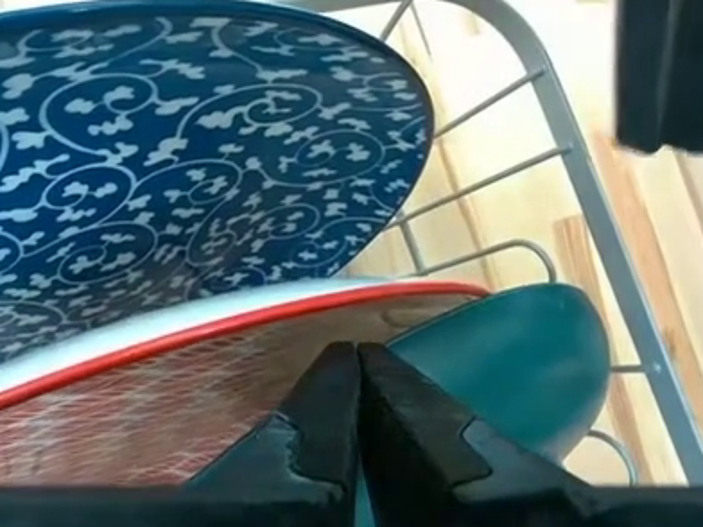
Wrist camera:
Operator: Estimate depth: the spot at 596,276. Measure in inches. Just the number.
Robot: 14.9
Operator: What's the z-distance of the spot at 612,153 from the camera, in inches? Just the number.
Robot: 15.7
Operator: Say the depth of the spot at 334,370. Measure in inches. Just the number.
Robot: 3.6
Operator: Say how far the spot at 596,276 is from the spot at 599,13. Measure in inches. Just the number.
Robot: 7.3
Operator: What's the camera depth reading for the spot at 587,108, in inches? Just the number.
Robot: 15.6
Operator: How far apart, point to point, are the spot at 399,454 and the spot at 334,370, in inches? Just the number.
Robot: 0.7
